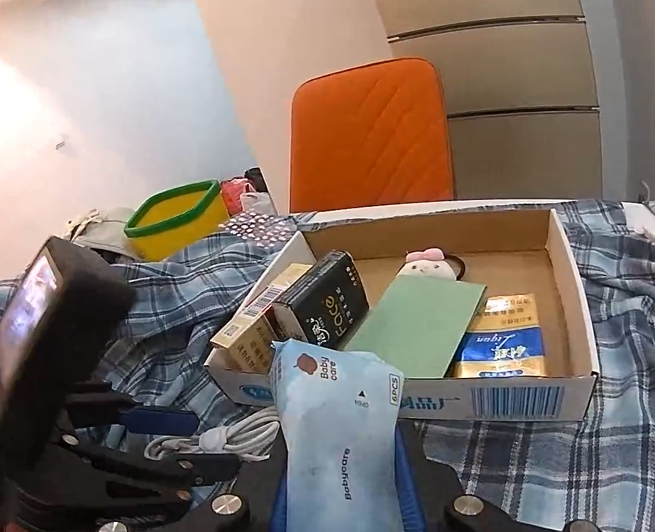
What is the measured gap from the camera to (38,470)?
0.10 meters

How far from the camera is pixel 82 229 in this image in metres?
0.51

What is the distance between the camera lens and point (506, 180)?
0.97m

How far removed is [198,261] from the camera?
441 mm

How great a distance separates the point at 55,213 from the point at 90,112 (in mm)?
732

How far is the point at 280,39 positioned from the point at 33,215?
1813 mm

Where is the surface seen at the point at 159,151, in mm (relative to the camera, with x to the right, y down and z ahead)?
(-1305, -933, 2742)

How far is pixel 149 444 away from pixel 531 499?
0.778 feet

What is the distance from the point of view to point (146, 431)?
0.21 m

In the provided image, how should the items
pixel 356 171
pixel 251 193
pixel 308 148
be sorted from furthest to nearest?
pixel 251 193
pixel 308 148
pixel 356 171

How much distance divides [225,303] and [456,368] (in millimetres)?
225

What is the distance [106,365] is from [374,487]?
1.011 ft

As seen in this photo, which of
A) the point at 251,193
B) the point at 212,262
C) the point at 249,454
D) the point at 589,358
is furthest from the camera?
the point at 251,193

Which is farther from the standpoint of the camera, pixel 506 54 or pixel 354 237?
pixel 506 54

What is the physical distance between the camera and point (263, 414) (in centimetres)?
22.6

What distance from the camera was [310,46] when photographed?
4.703 ft

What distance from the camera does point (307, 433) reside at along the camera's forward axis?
0.09 meters

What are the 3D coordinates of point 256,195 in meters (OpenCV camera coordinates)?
(-0.477, -0.483, 2.568)

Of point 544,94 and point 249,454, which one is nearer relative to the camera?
point 249,454

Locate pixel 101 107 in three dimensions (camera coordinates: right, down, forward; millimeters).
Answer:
(-1585, -1192, 2239)

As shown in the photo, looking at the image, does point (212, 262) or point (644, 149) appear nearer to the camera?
point (212, 262)

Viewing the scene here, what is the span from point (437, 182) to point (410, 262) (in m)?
0.31

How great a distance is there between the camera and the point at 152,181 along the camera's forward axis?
2.72 m
